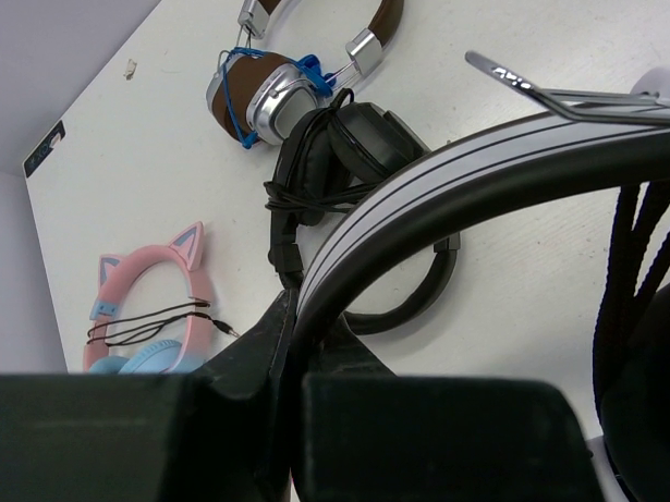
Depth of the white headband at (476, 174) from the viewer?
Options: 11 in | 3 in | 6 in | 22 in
3 in
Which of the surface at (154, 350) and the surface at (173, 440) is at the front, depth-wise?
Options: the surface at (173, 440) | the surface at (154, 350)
the surface at (173, 440)
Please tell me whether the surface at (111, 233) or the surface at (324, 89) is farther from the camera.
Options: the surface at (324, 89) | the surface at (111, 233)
the surface at (111, 233)
